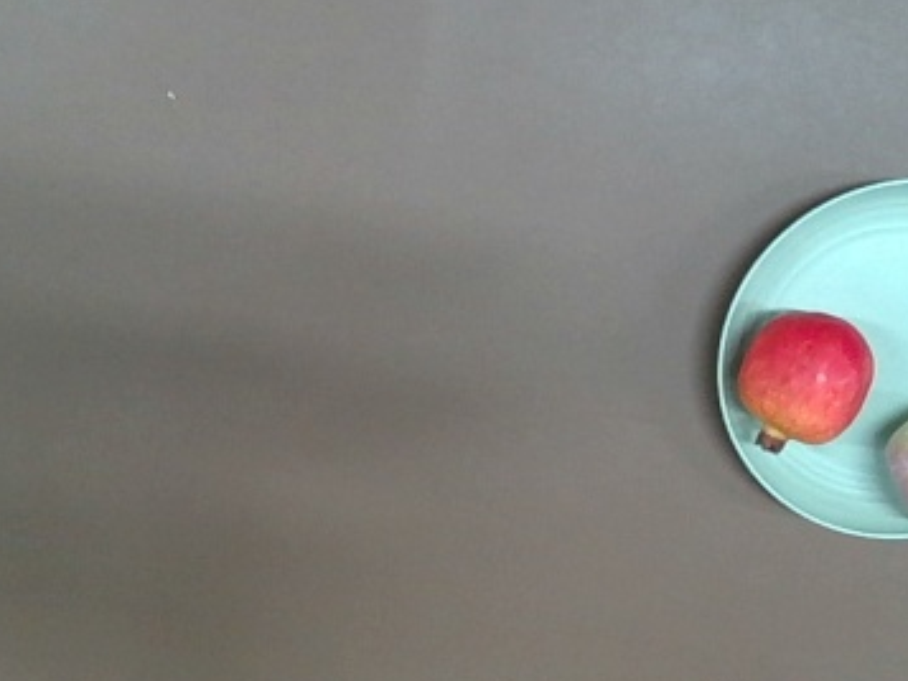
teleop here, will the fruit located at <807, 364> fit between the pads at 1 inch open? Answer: no
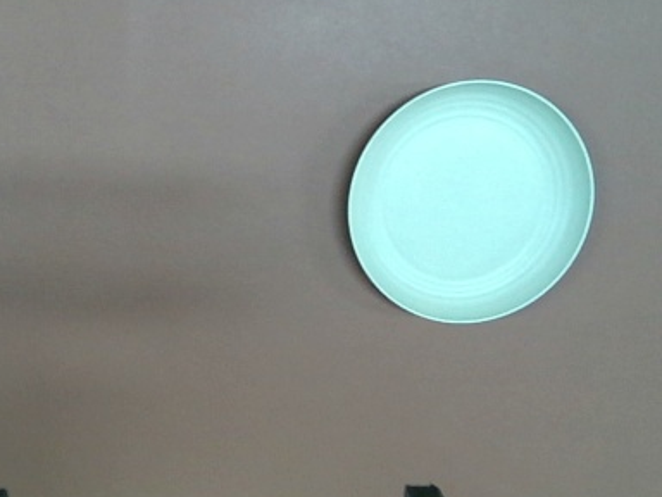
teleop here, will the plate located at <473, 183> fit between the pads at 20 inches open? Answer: yes
